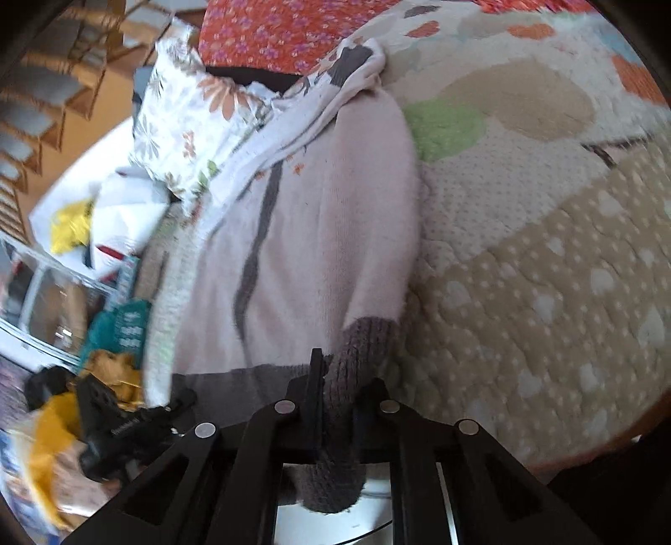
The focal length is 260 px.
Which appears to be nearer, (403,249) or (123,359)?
(403,249)

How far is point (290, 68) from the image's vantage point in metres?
0.46

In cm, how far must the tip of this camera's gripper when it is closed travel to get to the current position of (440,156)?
13.5

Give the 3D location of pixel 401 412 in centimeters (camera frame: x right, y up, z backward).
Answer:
(2.4, -4.2, -7.8)

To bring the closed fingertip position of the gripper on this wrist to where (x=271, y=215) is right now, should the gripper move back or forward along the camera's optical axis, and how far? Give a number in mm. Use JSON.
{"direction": "forward", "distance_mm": 126}

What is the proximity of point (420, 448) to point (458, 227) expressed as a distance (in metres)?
0.10

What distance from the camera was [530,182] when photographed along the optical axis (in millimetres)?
89

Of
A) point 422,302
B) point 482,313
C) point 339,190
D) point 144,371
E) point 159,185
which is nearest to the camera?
point 482,313

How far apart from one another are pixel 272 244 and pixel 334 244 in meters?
0.10

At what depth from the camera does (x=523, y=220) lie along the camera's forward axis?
0.09 m

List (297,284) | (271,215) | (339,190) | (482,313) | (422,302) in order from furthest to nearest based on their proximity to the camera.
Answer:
1. (271,215)
2. (297,284)
3. (339,190)
4. (422,302)
5. (482,313)

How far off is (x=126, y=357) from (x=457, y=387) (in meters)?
0.83

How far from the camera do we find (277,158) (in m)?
0.30

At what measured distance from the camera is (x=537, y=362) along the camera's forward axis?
0.07 meters

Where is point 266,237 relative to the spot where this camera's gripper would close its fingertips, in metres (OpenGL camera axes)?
(-0.065, 0.086, -0.116)

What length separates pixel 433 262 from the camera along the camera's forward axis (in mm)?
118

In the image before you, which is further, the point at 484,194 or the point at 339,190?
the point at 339,190

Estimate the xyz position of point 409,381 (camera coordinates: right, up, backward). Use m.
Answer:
(0.035, -0.042, -0.108)

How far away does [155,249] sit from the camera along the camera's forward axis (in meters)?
0.80

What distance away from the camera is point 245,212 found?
0.31 meters

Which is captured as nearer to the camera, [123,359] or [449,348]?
[449,348]

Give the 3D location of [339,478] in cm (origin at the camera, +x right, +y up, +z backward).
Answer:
(0.3, -8.5, -9.2)

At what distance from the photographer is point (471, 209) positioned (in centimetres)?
11.0

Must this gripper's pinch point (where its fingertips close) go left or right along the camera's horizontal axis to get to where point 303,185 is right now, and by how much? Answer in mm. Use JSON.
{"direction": "left", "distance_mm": 28}

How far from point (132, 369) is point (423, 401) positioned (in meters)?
0.79

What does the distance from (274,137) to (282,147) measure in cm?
2.4

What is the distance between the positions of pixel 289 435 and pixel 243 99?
64.9 centimetres
